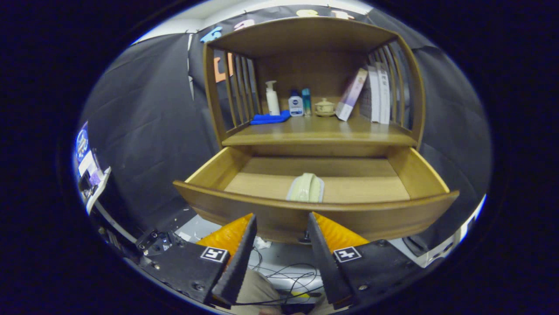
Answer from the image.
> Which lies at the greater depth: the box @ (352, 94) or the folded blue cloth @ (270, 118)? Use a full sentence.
Between the folded blue cloth @ (270, 118) and the box @ (352, 94), the one that lies farther from the camera is the folded blue cloth.
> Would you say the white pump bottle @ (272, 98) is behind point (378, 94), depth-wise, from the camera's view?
Yes.
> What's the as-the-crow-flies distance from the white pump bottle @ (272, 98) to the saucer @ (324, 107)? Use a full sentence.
The distance of the white pump bottle @ (272, 98) from the saucer @ (324, 107) is about 0.217m.
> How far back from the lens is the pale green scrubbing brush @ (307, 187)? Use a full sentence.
The depth of the pale green scrubbing brush @ (307, 187) is 0.296m.
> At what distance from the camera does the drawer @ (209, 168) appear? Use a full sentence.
From the look of it, the drawer @ (209, 168) is 0.306m from the camera.
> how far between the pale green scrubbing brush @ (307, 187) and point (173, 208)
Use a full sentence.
The distance of the pale green scrubbing brush @ (307, 187) from point (173, 208) is about 1.121m.
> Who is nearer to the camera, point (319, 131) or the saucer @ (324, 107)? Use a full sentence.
Of point (319, 131) and the saucer @ (324, 107), the shallower in depth is point (319, 131).
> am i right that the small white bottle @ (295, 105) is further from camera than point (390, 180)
Yes.
